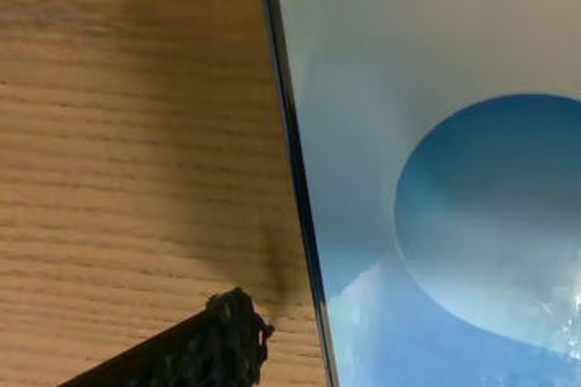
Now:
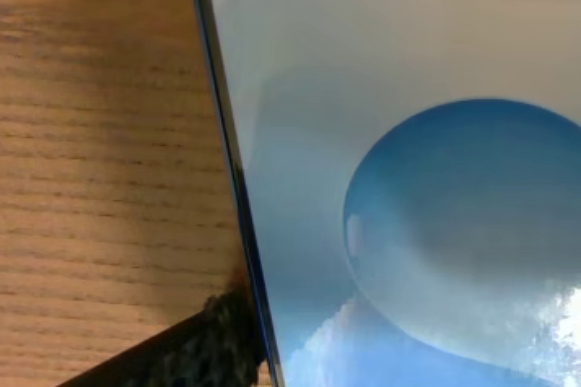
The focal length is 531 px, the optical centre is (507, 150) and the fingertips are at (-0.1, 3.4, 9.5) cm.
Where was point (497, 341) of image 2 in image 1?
[533, 321]
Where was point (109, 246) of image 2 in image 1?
[176, 224]
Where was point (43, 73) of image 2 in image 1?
[122, 65]
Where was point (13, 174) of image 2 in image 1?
[93, 157]
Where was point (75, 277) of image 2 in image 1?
[145, 252]
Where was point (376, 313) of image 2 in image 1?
[419, 289]
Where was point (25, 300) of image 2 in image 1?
[100, 271]
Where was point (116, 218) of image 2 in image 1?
[183, 199]
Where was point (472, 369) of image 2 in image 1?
[509, 347]
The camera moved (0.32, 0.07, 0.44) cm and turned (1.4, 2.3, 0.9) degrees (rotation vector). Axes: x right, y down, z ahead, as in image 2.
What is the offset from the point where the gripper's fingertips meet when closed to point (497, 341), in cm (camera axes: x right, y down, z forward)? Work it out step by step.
In image 1: (533, 321)
Lens distortion: small
Corrected for the turn = (533, 321) rotated by (-1.4, -2.3, -0.9) degrees = (515, 335)
Disparity in x = 515 - 497 = 18 px
Pixels from centre = 515 - 507 = 8 px
Depth = (focal length * move right - pixels from centre * move ahead) / disparity = (531 * 0.32 - 8 * 0.44) / 18 = (169.92 - 3.52) / 18 = 166.4 / 18 = 9.2 cm
Right of the camera = (x - centre x) * depth / focal length = (497 - 507) * 9.2 / 531 = -0.2 cm
Down from the camera = (y - centre y) * depth / focal length = (341 - 150) * 9.2 / 531 = 3.3 cm
Offset = (right, down, depth) - fingertips = (-0.2, 3.3, 9.2) - (-0.1, 3.4, 9.5) = (-0.1, -0.1, -0.3) cm
Would the fingertips close on that exact spot? yes
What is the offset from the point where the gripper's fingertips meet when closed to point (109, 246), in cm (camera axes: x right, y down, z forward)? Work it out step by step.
In image 1: (176, 224)
Lens distortion: small
Corrected for the turn = (176, 224) rotated by (-1.4, -2.3, -0.9) degrees = (146, 245)
Disparity in x = 146 - 109 = 37 px
Pixels from centre = 146 - 507 = -361 px
Depth = (focal length * move right - pixels from centre * move ahead) / disparity = (531 * 0.32 - (-361) * 0.44) / 37 = (169.92 - (-158.84)) / 37 = 328.76 / 37 = 8.9 cm
Right of the camera = (x - centre x) * depth / focal length = (109 - 507) * 8.9 / 531 = -6.7 cm
Down from the camera = (y - centre y) * depth / focal length = (246 - 150) * 8.9 / 531 = 1.6 cm
Offset = (right, down, depth) - fingertips = (-6.7, 1.6, 8.9) - (-0.1, 3.4, 9.5) = (-6.6, -1.8, -0.6) cm
Would the fingertips close on that exact spot? no
